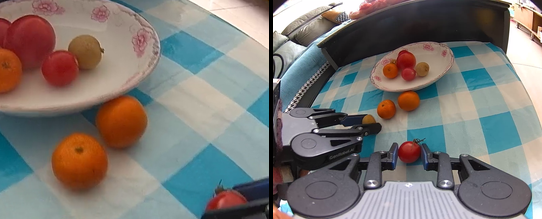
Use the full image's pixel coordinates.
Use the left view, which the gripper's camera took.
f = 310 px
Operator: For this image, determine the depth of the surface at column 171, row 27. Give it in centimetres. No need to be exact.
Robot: 34
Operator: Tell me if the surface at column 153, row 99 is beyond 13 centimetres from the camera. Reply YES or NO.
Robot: YES
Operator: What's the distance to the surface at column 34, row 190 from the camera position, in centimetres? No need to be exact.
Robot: 17
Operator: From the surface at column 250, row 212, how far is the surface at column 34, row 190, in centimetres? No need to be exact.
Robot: 12
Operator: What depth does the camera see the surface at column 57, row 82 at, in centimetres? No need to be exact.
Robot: 23
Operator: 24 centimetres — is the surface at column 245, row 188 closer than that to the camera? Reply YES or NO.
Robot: YES
